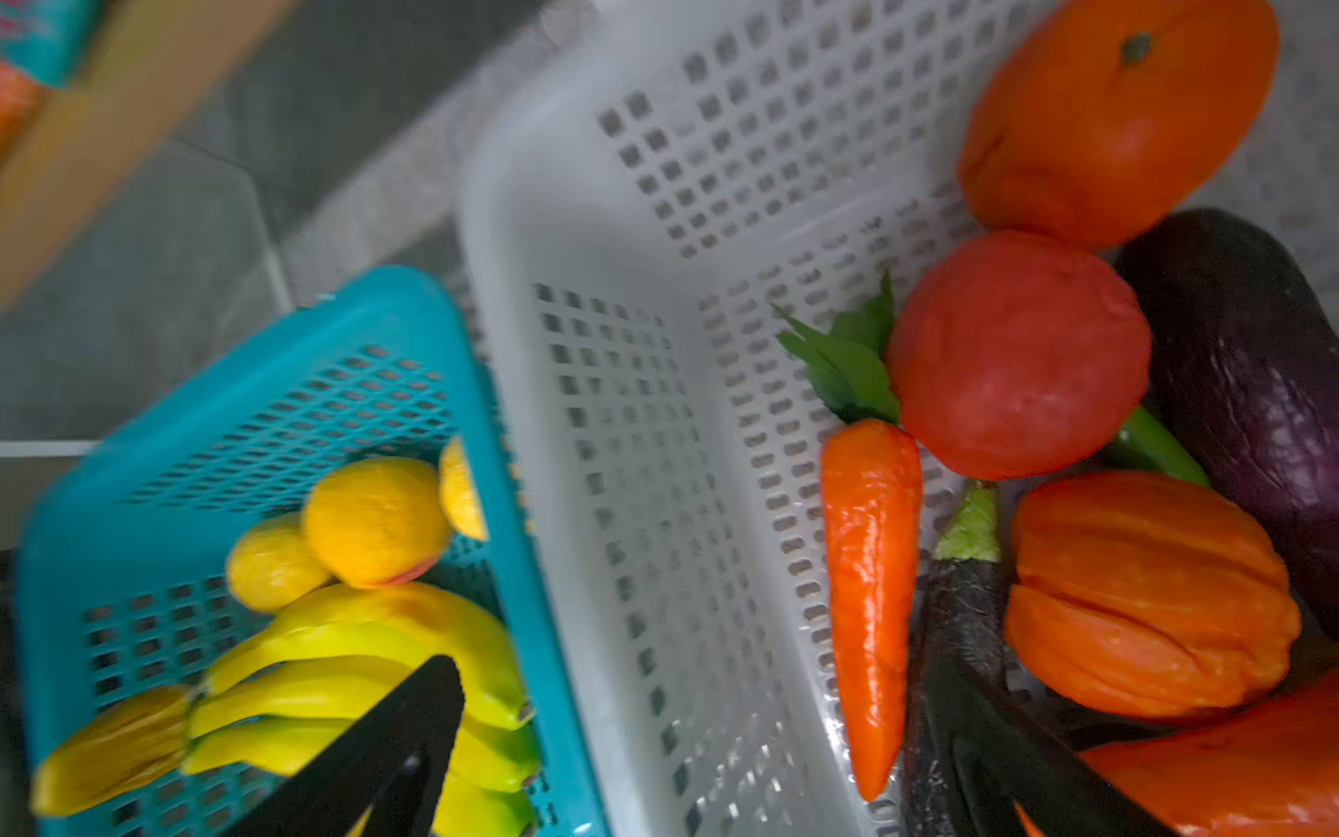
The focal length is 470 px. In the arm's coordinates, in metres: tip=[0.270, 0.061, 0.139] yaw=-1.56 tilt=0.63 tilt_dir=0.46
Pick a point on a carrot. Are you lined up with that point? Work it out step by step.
Carrot: at (872, 455)
Spot straight below the gripper: (764, 555)
Error right in the picture ≈ 0.043 m
Error up in the picture ≈ 0.043 m
Picture right, in the arm's axes = (cos(yaw), sin(yaw)) = (cos(-1.56), sin(-1.56)) = (0.011, -1.000)
Picture up, in the arm's axes = (-sin(yaw), cos(yaw)) = (1.000, 0.011)
Move = error right × picture right + error up × picture up = 0.043 × (0.011, -1.000) + 0.043 × (1.000, 0.011) = (0.043, -0.043) m
New position = tip + move = (0.270, 0.061) + (0.043, -0.043) = (0.313, 0.018) m
Length of the move = √(0.043² + (-0.043)²) = 0.061 m
Lined up (within 0.02 m)? 0.061 ≥ 0.02, so no
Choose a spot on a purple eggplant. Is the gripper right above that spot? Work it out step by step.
Purple eggplant: at (1243, 376)
Spot straight below the gripper: (764, 555)
Error right in the picture ≈ 0.147 m
Error up in the picture ≈ 0.063 m
Picture right, in the arm's axes = (cos(yaw), sin(yaw)) = (cos(-1.56), sin(-1.56)) = (0.011, -1.000)
Picture up, in the arm's axes = (-sin(yaw), cos(yaw)) = (1.000, 0.011)
Move = error right × picture right + error up × picture up = 0.147 × (0.011, -1.000) + 0.063 × (1.000, 0.011) = (0.065, -0.146) m
New position = tip + move = (0.270, 0.061) + (0.065, -0.146) = (0.335, -0.085) m
Length of the move = √(0.065² + (-0.146)²) = 0.160 m
Lined up (within 0.02 m)? 0.160 ≥ 0.02, so no
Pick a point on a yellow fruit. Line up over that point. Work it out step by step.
Yellow fruit: at (374, 521)
Spot straight below the gripper: (764, 555)
Error right in the picture ≈ -0.171 m
Error up in the picture ≈ 0.015 m
Picture right, in the arm's axes = (cos(yaw), sin(yaw)) = (cos(-1.56), sin(-1.56)) = (0.011, -1.000)
Picture up, in the arm's axes = (-sin(yaw), cos(yaw)) = (1.000, 0.011)
Move = error right × picture right + error up × picture up = -0.171 × (0.011, -1.000) + 0.015 × (1.000, 0.011) = (0.013, 0.171) m
New position = tip + move = (0.270, 0.061) + (0.013, 0.171) = (0.283, 0.232) m
Length of the move = √(0.013² + 0.171²) = 0.171 m
Lined up before the move (within 0.02 m)? 0.171 ≥ 0.02, so no
